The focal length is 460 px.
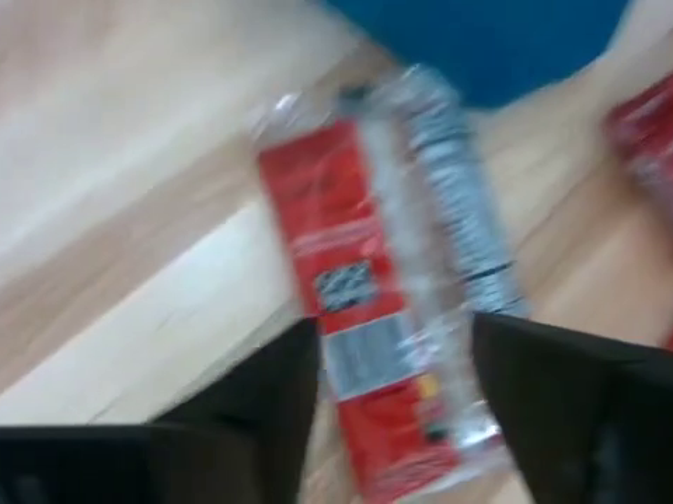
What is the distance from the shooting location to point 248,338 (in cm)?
19.5

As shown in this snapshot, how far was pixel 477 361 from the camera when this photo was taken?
9.7 cm

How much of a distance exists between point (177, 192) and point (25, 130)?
6.6 centimetres

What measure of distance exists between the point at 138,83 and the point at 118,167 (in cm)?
4.1

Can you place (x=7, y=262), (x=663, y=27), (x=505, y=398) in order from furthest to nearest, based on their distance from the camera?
(x=663, y=27) > (x=7, y=262) > (x=505, y=398)

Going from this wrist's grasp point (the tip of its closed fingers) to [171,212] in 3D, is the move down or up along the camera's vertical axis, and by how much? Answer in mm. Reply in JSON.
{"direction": "up", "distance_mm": 37}

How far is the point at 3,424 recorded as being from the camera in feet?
0.56

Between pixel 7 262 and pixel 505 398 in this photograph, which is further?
pixel 7 262

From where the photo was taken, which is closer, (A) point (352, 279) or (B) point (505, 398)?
(B) point (505, 398)

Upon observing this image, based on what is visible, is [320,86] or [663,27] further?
[663,27]

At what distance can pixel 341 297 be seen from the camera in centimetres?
19.7

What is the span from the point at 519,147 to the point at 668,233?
10.5 centimetres

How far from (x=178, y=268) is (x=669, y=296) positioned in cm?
26.0

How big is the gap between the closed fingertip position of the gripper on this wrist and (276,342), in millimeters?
31

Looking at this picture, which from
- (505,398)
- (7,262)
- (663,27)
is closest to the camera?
(505,398)

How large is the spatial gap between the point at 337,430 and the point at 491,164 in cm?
15.4

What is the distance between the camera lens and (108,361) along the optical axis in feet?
0.60

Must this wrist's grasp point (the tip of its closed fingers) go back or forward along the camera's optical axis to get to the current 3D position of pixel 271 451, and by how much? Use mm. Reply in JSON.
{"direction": "back", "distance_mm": 37}

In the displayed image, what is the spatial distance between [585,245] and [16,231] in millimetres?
270

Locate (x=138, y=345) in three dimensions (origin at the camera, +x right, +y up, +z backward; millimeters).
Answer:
(-80, -38, -186)

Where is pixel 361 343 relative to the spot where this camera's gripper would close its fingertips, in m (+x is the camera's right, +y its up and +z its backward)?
(-0.003, -0.019, -0.086)

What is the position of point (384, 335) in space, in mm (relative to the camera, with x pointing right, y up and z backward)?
(21, -36, -197)

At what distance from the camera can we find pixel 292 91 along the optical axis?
0.22 m

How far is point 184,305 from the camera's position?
0.19 m

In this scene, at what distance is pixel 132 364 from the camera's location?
18.5 centimetres

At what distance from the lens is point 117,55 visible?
207 mm

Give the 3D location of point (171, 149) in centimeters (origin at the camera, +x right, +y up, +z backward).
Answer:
(-7.3, 4.6, -20.4)
